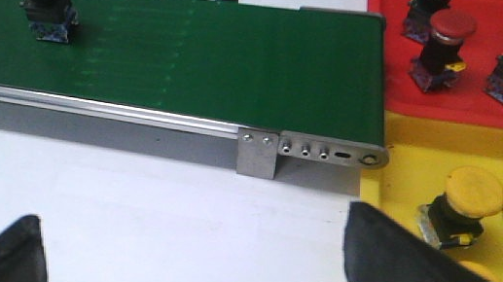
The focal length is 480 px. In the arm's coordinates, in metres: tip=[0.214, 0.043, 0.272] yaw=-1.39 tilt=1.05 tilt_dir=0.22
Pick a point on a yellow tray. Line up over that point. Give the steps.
Yellow tray: at (411, 156)
Spot straight below the gripper: below the picture
Offset right in the picture ≈ 0.173 m
Offset up in the picture ≈ 0.195 m
Picture right, in the arm's axes = (cos(yaw), sin(yaw)) = (cos(-1.39), sin(-1.39)) = (0.180, -0.984)
Picture up, in the arm's axes = (-sin(yaw), cos(yaw)) = (0.984, 0.180)
Move = offset right * picture right + offset up * picture up = 0.173 * (0.180, -0.984) + 0.195 * (0.984, 0.180) = (0.223, -0.135) m
Goal = tip + move = (0.214, 0.043) + (0.223, -0.135) = (0.437, -0.092) m
Distance to move = sqrt(0.223^2 + (-0.135)^2) = 0.261 m
Lined up to begin with (within 0.02 m)? 0.261 >= 0.02, so no
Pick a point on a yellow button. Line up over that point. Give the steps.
Yellow button: at (473, 192)
Spot straight below the gripper: below the picture
Offset right in the picture ≈ 0.171 m
Offset up in the picture ≈ 0.115 m
Picture right, in the arm's axes = (cos(yaw), sin(yaw)) = (cos(-1.39), sin(-1.39)) = (0.180, -0.984)
Picture up, in the arm's axes = (-sin(yaw), cos(yaw)) = (0.984, 0.180)
Move = offset right * picture right + offset up * picture up = 0.171 * (0.180, -0.984) + 0.115 * (0.984, 0.180) = (0.144, -0.148) m
Goal = tip + move = (0.214, 0.043) + (0.144, -0.148) = (0.358, -0.105) m
Distance to move = sqrt(0.144^2 + (-0.148)^2) = 0.206 m
Lined up to begin with (within 0.02 m)? 0.206 >= 0.02, so no
